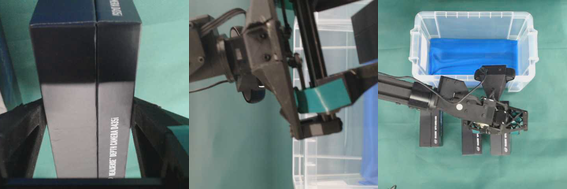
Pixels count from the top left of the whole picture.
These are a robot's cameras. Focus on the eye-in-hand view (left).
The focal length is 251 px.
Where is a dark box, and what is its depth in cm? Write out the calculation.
Pixel: (86, 78)
Edges: (41, 89), (134, 89)
Span in pixels = 134 - 41 = 93 px
Real span: about 5.1 cm
Depth = focal length * real span / span in pixels = 251 * 5.1 / 93 = 13.8 cm
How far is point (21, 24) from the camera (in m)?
0.223
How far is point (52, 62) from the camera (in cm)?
12.6
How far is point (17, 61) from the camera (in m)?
0.240
